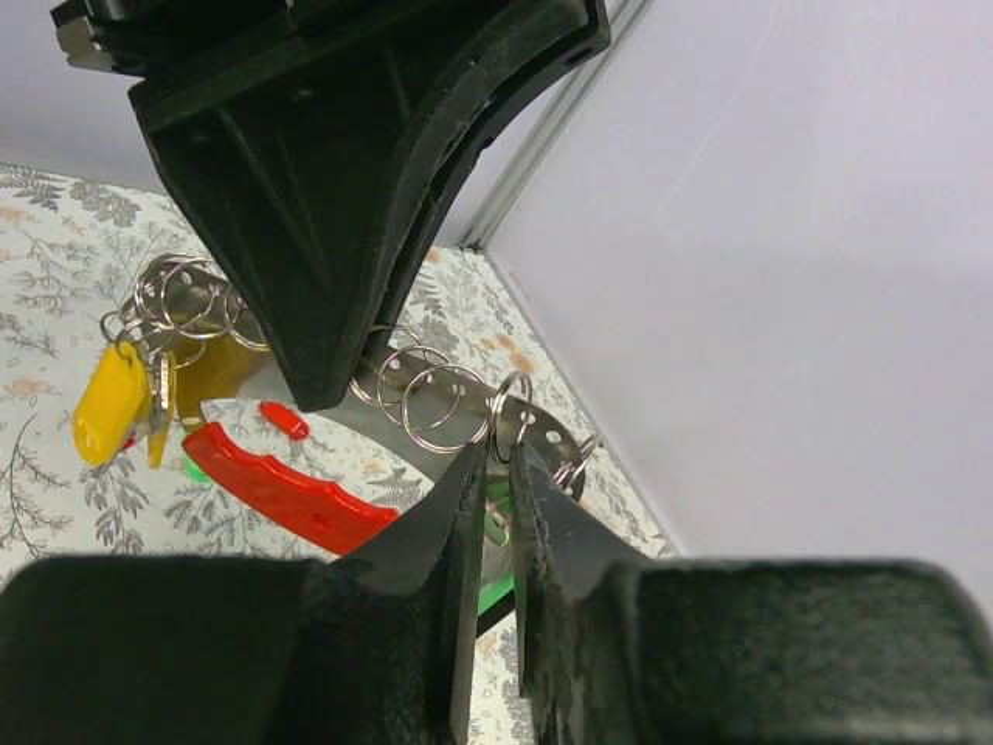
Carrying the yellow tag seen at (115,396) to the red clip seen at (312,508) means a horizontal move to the right in the frame.
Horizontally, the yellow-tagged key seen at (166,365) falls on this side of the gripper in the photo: left
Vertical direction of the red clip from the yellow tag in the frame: down
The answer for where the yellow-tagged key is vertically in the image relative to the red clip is up.
